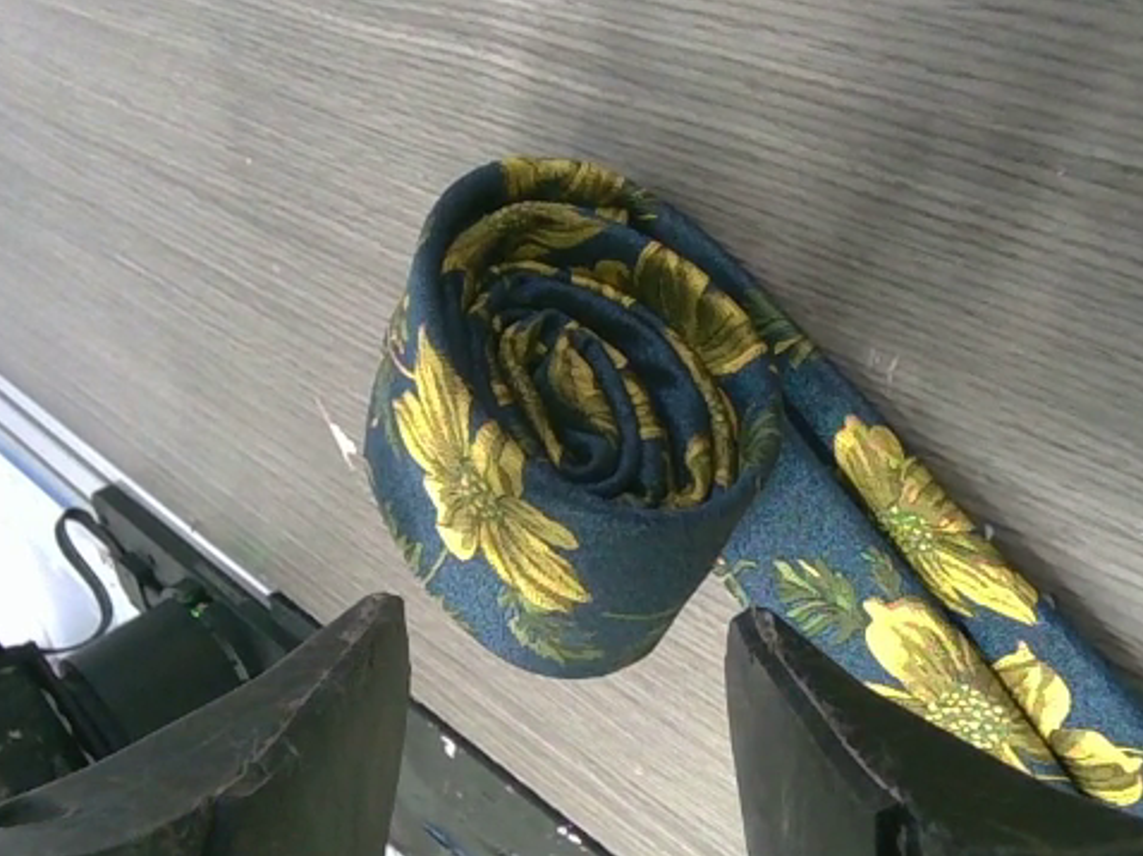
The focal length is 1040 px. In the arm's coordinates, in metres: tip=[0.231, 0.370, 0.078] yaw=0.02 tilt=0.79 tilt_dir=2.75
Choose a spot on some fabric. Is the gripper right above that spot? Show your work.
Fabric: pixel (622, 438)
Where the gripper would land: (612, 592)
Gap right in the picture ≈ -0.012 m
Gap up in the picture ≈ 0.016 m
Picture right, in the arm's axes = (cos(yaw), sin(yaw)) = (cos(0.02), sin(0.02)) = (1.000, 0.020)
Picture up, in the arm's axes = (-sin(yaw), cos(yaw)) = (-0.020, 1.000)
Move = gap right * picture right + gap up * picture up = -0.012 * (1.000, 0.020) + 0.016 * (-0.020, 1.000) = (-0.012, 0.016) m
Target = tip + move = (0.231, 0.370) + (-0.012, 0.016) = (0.219, 0.386) m
Length of the move = sqrt((-0.012)^2 + 0.016^2) = 0.02000 m
Lined up (within 0.02 m)? 0.02000 >= 0.02, so no
